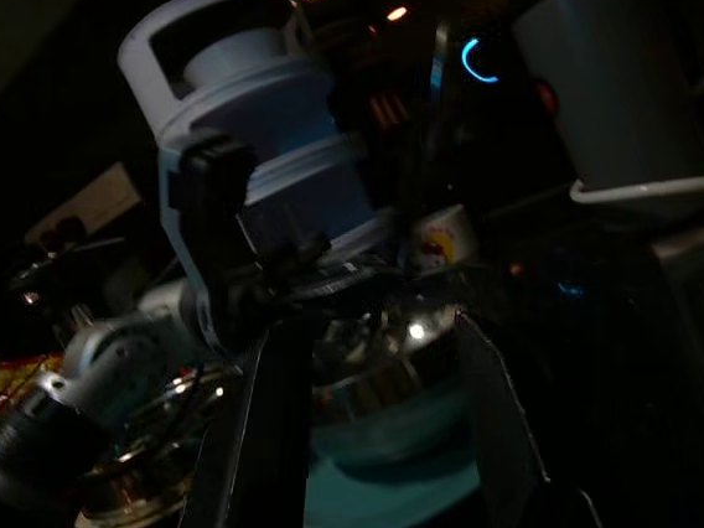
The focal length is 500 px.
**Who is nearer to the camera, the surface at (212, 466) or the surface at (683, 258)?**
the surface at (212, 466)

**Is the surface at (600, 186) nearer the camera than the surface at (82, 373) is?**
no

**the depth at the surface at (206, 87)? (Unit: centimetres)**
about 53.5 centimetres

**Who's farther from the camera here, the surface at (229, 258) or the surface at (523, 474)?**
the surface at (229, 258)

**Roughly how far is the surface at (683, 258) from the surface at (82, 373) in the actual scene? (Unit: centimetres)**
about 51.4 centimetres

**How far is the surface at (600, 186) from the surface at (523, 474)? (Unit: centimetres)**
about 51.3 centimetres

